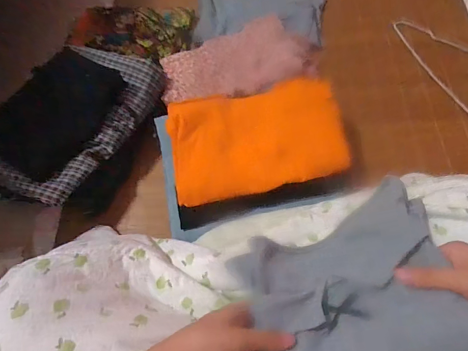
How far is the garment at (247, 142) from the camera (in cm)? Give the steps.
Opposite edges: (172, 157), (342, 123)
Physical size ≈ 28.1 cm
Size in the image = sqrt((342 - 172)^2 + (157 - 123)^2) = 173 px
Focal length ≈ 330 px
Depth = focal length * physical size / size in the image = 330 * 28.1 / 173 = 53.6 cm
